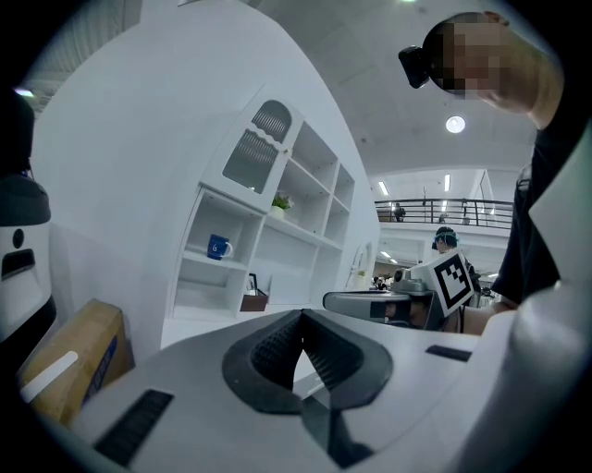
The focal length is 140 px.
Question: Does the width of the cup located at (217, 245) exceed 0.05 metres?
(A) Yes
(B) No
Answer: (A) Yes

